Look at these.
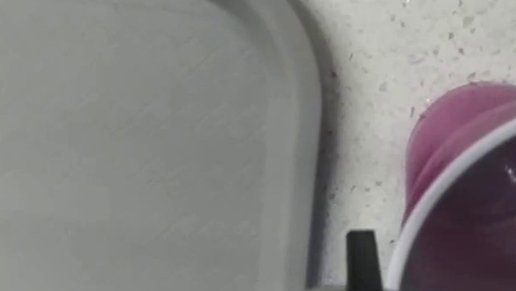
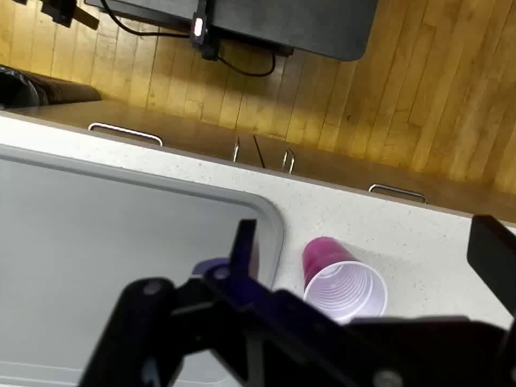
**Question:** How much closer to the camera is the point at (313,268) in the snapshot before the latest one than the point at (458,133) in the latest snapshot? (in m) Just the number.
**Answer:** 1.110

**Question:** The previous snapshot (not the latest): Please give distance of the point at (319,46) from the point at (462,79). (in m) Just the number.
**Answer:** 0.054

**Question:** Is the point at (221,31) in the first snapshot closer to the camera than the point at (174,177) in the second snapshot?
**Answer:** yes

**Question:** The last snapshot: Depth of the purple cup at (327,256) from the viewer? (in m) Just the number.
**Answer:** 0.438

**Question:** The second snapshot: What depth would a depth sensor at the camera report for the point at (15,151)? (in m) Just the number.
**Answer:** 0.459

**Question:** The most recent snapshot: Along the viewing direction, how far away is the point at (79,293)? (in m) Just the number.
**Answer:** 0.517

